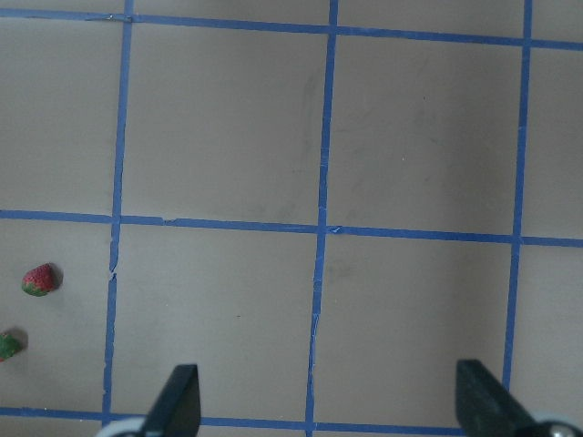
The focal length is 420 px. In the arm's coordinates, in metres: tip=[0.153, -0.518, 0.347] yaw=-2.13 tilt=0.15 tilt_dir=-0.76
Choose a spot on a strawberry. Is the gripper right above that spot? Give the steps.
Strawberry: at (37, 281)
Going straight down, the gripper lands at: (298, 281)
Offset right in the image ≈ -0.292 m
Offset up in the image ≈ 0.010 m
Image right, in the arm's axes = (cos(yaw), sin(yaw)) = (cos(-2.13), sin(-2.13)) = (-0.531, -0.848)
Image up, in the arm's axes = (-sin(yaw), cos(yaw)) = (0.848, -0.531)
Move = offset right × image right + offset up × image up = -0.292 × (-0.531, -0.848) + 0.010 × (0.848, -0.531) = (0.164, 0.242) m
Target = tip + move = (0.153, -0.518) + (0.164, 0.242) = (0.317, -0.276) m
Length of the move = √(0.164² + 0.242²) = 0.292 m
Lined up (within 0.02 m)? 0.292 ≥ 0.02, so no
